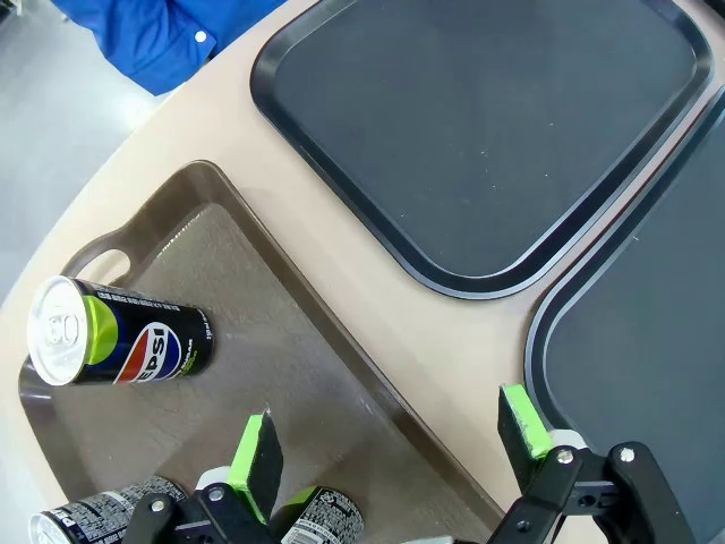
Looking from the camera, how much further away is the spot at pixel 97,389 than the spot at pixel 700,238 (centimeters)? 6.1
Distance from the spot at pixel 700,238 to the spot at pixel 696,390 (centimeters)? 10.3
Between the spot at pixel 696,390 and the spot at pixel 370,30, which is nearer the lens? spot at pixel 696,390
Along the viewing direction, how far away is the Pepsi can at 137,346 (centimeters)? 18.0
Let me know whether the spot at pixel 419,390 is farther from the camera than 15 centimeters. Yes.
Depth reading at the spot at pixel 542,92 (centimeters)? 24.4
